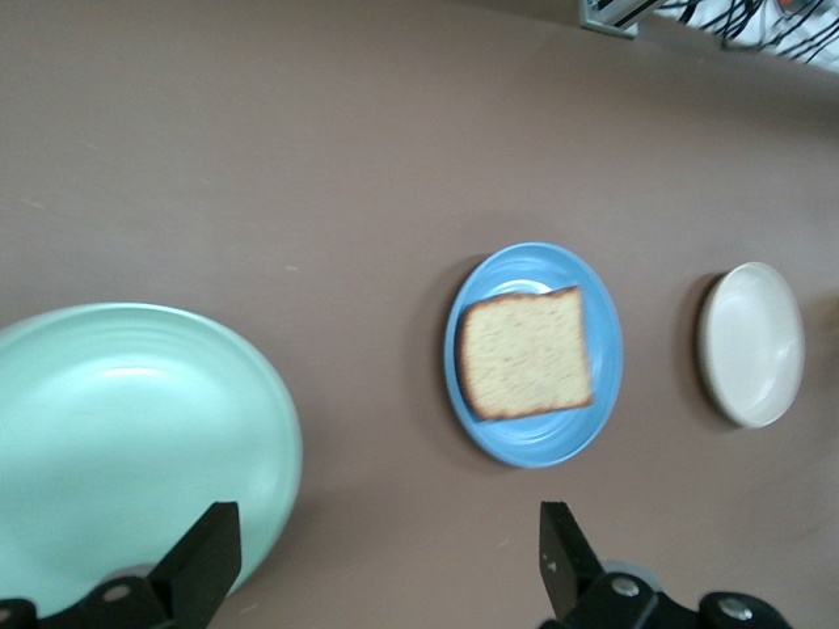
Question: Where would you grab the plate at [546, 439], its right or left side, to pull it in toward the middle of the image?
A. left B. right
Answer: A.

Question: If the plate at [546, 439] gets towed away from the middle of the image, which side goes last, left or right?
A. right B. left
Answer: B.

